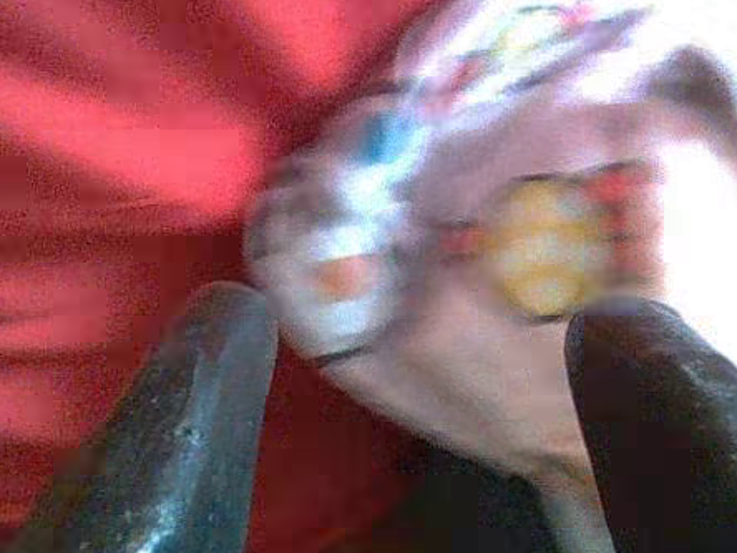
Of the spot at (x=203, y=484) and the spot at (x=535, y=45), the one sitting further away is the spot at (x=535, y=45).
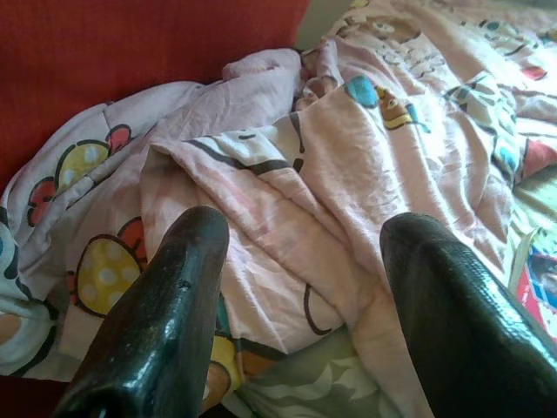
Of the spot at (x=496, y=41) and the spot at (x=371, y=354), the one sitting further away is the spot at (x=496, y=41).
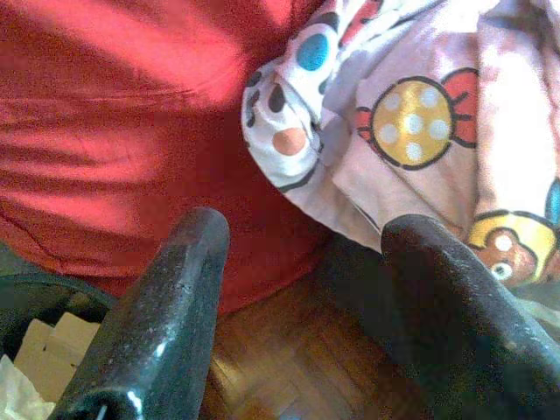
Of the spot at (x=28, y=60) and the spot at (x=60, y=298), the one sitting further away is the spot at (x=60, y=298).
